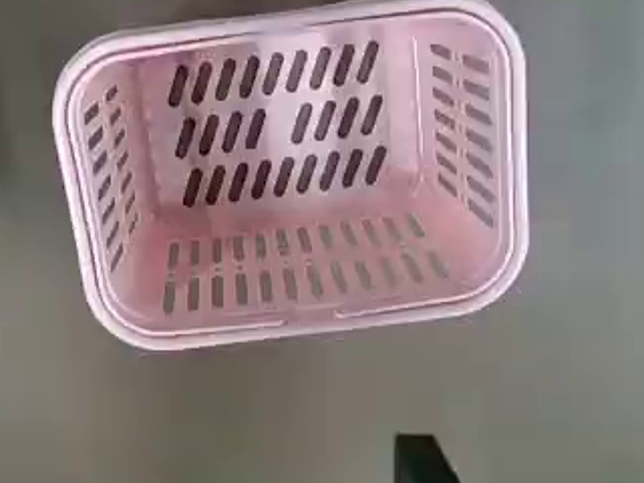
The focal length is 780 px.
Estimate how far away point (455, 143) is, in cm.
54.6
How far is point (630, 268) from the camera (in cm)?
63.8
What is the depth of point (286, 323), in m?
0.481
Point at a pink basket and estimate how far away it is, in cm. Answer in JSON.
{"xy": [298, 174], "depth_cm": 61.9}
